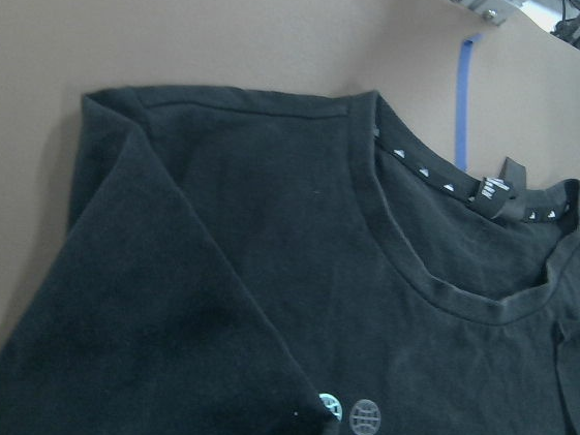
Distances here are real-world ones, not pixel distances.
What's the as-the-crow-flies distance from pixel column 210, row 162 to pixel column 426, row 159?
Approximately 14.1 cm
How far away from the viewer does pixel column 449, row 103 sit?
Approximately 33.0 cm
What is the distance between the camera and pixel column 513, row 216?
Approximately 31.1 cm
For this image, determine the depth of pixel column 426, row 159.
Approximately 30.2 cm
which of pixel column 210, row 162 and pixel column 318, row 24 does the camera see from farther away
Pixel column 318, row 24
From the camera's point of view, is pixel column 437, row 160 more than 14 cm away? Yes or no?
Yes
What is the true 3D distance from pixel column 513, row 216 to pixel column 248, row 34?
Approximately 20.2 cm
